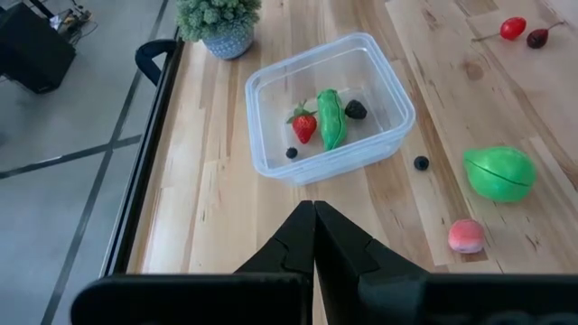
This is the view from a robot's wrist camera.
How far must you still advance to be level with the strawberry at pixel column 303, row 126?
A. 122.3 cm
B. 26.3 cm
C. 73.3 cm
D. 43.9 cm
B.
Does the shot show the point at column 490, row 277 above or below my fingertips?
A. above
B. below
B.
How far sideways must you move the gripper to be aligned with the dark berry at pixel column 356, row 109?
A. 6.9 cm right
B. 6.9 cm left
A.
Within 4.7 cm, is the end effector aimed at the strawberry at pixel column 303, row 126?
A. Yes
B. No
A.
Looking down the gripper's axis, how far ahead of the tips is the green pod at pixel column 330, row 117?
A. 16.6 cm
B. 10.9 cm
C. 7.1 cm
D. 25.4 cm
D.
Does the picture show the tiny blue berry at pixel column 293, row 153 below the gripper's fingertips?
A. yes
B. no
B.
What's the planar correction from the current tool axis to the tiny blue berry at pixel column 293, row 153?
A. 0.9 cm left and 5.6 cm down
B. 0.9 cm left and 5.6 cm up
A.
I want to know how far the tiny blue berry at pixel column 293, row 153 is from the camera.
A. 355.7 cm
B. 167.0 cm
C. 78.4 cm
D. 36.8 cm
D.
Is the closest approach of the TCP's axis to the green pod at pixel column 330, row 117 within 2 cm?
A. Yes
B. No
B.
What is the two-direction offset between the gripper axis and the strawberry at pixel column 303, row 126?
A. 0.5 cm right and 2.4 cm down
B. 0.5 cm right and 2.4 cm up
A.
